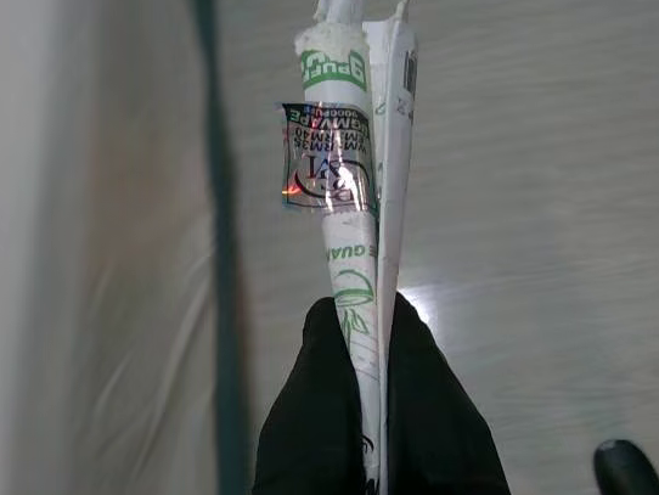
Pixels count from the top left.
[request] Is distance camera to pixel (97, 438) smaller than 53 cm?
[reply] Yep.
[request] Seen from the camera, which is farther off, pixel (379, 150) or pixel (618, 11)?
[reply] Pixel (618, 11).
[request] How far away from the viewer does pixel (353, 62) sit? (Unit: cm) Roughly is fine.
[reply] 9 cm.
[request] Given pixel (343, 330) and pixel (118, 256), return the one closer to the camera.
[reply] Pixel (343, 330).
[request] Depth to pixel (482, 456), please. (Unit: cm) Roughly is fine.
[reply] 6 cm.
